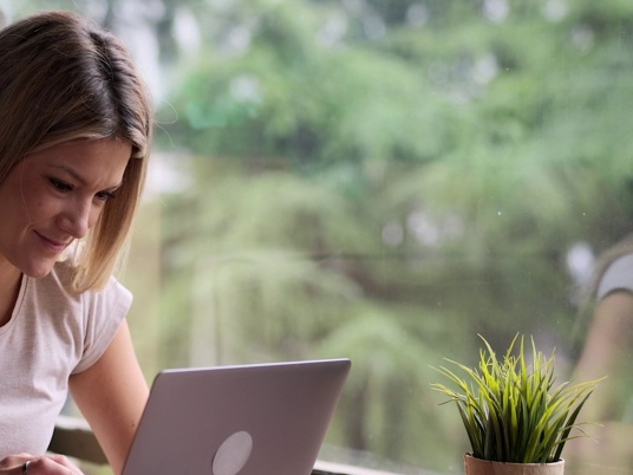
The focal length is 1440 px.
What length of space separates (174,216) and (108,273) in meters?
1.31

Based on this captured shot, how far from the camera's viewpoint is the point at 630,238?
7.24 feet

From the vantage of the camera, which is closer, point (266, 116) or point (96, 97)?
point (96, 97)

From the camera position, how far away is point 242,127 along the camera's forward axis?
339 centimetres

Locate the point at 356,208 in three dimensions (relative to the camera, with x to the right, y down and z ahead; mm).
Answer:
(77, -57, 2851)

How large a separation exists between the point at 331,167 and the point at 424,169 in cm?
32

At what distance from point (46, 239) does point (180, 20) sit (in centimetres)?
196

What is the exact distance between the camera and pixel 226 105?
11.5ft

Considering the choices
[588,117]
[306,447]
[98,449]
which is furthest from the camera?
[98,449]

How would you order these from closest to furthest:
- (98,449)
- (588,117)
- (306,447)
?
(306,447) → (588,117) → (98,449)

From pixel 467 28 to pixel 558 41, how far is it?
0.85ft

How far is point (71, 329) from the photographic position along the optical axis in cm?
195

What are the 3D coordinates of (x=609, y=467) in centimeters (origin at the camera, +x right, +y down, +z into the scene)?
(44, 34, 220)

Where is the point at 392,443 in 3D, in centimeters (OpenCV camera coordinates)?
(14, 37, 263)

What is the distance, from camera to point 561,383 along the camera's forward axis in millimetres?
2250

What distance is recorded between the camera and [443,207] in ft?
8.62

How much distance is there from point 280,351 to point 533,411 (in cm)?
153

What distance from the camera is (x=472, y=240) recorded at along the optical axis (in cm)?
252

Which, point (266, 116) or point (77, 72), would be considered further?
point (266, 116)

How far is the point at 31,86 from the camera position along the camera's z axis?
1.81 m

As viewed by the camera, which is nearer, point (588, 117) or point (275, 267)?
point (588, 117)

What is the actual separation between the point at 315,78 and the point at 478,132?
753 mm

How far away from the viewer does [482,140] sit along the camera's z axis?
2549 mm
